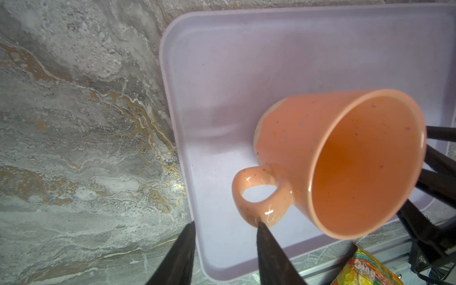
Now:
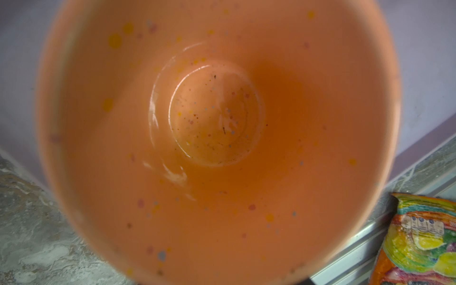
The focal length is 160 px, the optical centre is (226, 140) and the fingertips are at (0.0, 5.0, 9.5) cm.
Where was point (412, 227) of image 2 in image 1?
[360, 269]
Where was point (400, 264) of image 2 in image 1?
out of view
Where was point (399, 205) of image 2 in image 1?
[357, 251]
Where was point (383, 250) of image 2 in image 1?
[336, 281]
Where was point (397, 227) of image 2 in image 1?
[351, 266]
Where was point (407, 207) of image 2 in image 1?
[360, 254]
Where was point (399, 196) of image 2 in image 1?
[357, 246]
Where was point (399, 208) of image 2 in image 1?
[356, 254]
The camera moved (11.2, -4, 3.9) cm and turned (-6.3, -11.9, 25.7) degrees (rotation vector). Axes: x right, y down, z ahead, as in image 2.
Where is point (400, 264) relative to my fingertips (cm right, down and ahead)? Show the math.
Same point in image 1: out of view, so can't triangulate
Estimated depth ≈ 16.5 cm
Right of the camera ≈ 18.1 cm
Down from the camera ≈ 12.1 cm
From the fingertips = (right, down, depth) - fingertips = (18.1, 12.1, 16.5) - (0.0, 5.0, 9.5) = (18.1, 7.1, 7.0) cm
Would closing now pinch that exact spot? no
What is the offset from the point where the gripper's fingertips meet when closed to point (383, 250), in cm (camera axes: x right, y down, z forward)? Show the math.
Same point in image 1: (336, 281)
Lens distortion: small
With the camera's turn undone = (336, 281) rotated by (6.3, 11.9, -25.7) degrees = (440, 204)
Parallax in x = 440 - 383 = 57 px
Pixels from centre = 440 - 226 = 214 px
Depth = (focal length · move right - pixels from centre · move ahead) / parallax = (160 · 11.2 - 214 · 3.9) / 57 = (1792 - 834.6) / 57 = 957.4 / 57 = 16.8 cm
Right of the camera ≈ 16.5 cm
Down from the camera ≈ 10.9 cm
From the fingertips = (right, down, depth) - fingertips = (16.5, 10.9, 16.8) - (0.0, 5.0, 9.5) = (16.5, 5.9, 7.3) cm
Would closing now pinch that exact spot? no
